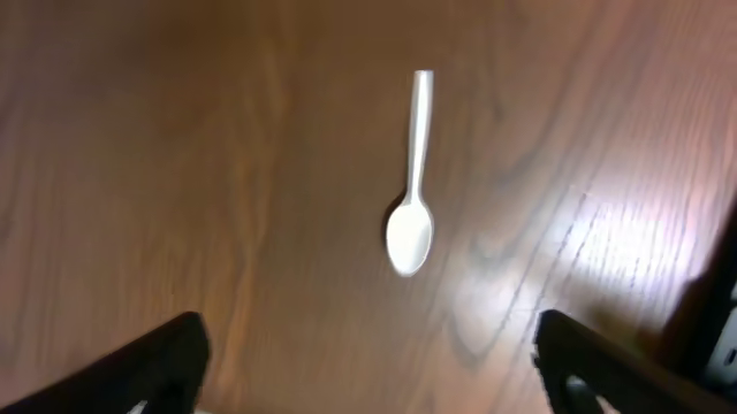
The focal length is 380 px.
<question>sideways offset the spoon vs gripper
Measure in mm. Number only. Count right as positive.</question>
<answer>+37</answer>
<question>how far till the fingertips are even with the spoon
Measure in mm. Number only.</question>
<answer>213</answer>
